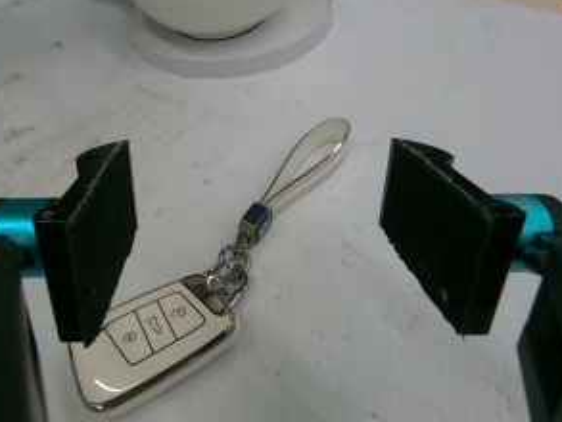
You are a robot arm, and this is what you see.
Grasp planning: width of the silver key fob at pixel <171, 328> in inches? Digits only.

1.5

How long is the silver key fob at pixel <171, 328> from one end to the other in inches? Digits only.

2.5

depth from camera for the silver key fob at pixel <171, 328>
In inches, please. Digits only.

6.5

